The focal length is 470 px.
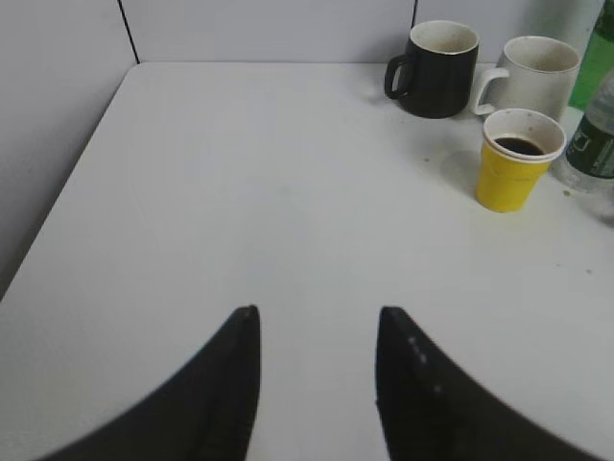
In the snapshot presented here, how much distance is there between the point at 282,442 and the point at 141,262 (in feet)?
0.682

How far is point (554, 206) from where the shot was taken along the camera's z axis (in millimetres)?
487

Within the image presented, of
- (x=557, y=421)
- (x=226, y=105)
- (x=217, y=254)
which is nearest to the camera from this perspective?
(x=557, y=421)

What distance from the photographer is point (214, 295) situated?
0.413 metres

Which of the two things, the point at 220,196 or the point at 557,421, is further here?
the point at 220,196

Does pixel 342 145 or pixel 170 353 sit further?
pixel 342 145

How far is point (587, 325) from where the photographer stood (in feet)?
1.285

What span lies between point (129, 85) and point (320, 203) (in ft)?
1.122

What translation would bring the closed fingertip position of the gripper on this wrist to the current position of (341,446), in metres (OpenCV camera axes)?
(0.021, 0.125, 0.208)

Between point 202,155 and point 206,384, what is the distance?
1.590 ft

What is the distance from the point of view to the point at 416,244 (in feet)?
1.484

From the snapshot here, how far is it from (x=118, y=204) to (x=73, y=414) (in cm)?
21.5

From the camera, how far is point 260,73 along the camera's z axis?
66.8 centimetres

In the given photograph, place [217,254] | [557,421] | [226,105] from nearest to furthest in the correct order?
[557,421] < [217,254] < [226,105]

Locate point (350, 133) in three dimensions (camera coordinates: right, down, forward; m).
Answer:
(0.053, -0.098, 0.571)

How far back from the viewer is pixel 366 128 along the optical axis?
57.9 cm

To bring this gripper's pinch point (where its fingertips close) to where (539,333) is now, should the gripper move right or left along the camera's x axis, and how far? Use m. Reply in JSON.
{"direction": "right", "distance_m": 0.186}

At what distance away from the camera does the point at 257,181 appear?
51.3cm

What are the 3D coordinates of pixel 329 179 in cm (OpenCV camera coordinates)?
(2.5, -3.8, 51.6)

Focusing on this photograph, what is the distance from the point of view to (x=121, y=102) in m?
0.621

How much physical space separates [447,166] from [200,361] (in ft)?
1.572

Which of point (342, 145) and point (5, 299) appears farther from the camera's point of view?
point (342, 145)

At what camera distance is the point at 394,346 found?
9.9cm

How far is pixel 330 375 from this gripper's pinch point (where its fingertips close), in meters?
0.259

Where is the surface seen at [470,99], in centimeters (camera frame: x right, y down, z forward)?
(18.8, -13.2, 54.6)

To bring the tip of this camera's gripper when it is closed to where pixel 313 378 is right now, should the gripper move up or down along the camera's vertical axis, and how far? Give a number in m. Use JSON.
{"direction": "down", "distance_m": 0.090}

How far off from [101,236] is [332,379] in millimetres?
263
